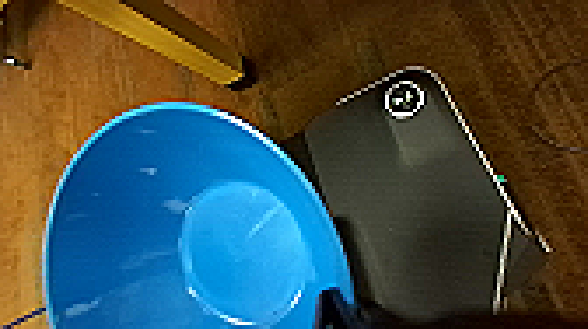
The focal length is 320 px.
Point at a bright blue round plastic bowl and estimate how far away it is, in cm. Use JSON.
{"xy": [194, 246], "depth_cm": 20.8}
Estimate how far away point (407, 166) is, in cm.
44.7
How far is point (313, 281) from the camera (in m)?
0.176
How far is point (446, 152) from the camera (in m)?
0.423
